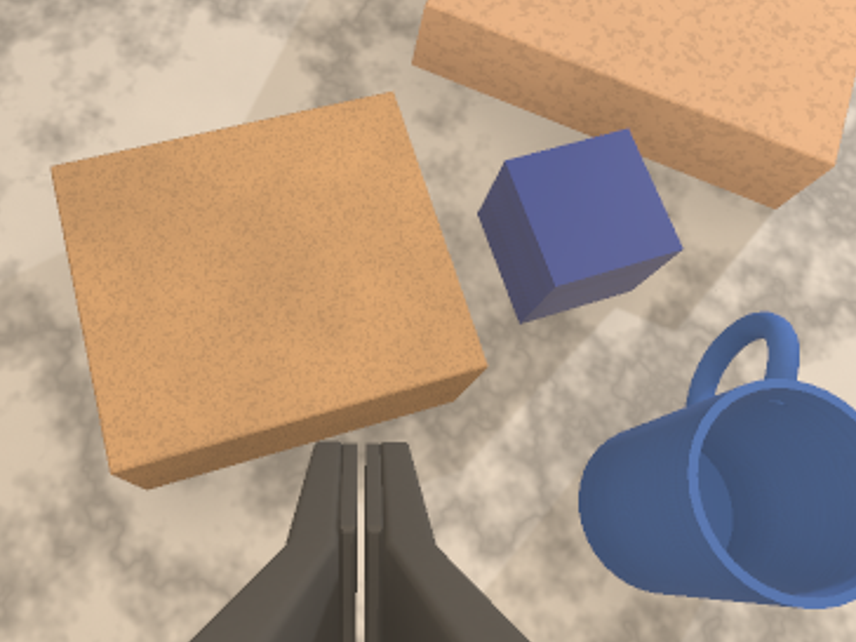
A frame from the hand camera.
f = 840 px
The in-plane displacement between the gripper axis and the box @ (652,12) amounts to 129 mm to the right and 72 mm up.
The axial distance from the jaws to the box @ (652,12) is 283 mm.
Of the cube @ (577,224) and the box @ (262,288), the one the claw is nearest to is the box.
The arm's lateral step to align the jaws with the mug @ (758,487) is 155 mm to the right.
